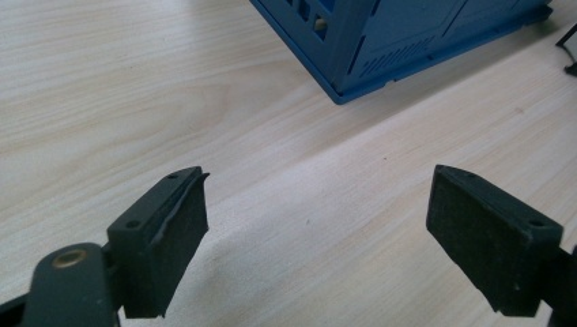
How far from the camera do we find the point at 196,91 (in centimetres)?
17.1

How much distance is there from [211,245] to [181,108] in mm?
79

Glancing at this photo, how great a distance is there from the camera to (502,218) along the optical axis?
6.8 centimetres

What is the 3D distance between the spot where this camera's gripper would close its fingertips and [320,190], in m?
0.039

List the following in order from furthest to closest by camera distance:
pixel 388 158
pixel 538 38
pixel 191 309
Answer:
pixel 538 38 → pixel 388 158 → pixel 191 309

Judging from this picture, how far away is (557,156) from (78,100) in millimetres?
289

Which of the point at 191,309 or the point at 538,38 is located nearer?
the point at 191,309

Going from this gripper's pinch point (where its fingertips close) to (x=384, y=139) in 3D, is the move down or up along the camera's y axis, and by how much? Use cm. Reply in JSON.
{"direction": "up", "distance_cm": 2.2}

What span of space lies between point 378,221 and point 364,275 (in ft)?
0.094

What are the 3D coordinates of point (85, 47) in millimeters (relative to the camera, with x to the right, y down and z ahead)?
(-122, -70, 175)

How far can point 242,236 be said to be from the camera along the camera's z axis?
0.135 meters

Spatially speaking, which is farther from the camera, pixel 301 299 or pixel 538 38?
pixel 538 38

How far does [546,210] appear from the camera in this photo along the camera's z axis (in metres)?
0.166

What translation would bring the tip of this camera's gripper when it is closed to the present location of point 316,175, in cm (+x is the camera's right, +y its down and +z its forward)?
(0.5, -0.1, 4.2)

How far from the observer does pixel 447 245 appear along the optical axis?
0.294 feet

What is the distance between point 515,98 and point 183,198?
9.44 inches

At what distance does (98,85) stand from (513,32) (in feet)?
1.046

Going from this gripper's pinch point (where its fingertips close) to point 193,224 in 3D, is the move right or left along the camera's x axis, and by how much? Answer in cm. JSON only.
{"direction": "left", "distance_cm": 3.6}

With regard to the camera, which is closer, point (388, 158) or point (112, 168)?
point (112, 168)

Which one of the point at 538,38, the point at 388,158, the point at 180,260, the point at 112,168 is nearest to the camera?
the point at 180,260

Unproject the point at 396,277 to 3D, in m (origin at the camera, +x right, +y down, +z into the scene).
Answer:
(0.050, 0.052, 0.136)

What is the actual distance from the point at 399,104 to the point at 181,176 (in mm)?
154

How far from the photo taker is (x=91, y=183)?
0.447 feet

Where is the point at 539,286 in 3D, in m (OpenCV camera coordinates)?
(0.055, 0.027, 0.064)

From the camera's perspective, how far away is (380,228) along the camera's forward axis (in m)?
0.146

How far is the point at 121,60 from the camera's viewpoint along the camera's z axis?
174mm

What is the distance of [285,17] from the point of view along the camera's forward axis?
0.627ft
